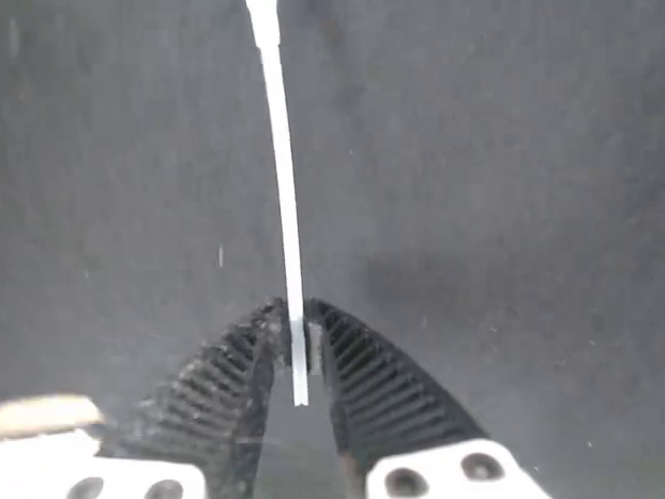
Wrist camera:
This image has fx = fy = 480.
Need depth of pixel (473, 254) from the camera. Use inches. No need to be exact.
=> Depth: 6 in.
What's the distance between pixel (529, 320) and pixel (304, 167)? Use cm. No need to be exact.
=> It comes to 9 cm.
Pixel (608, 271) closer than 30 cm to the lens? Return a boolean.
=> true
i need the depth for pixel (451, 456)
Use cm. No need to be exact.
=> It's about 8 cm away.
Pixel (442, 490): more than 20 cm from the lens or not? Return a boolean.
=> false
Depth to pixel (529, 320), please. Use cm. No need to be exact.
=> 16 cm, roughly.
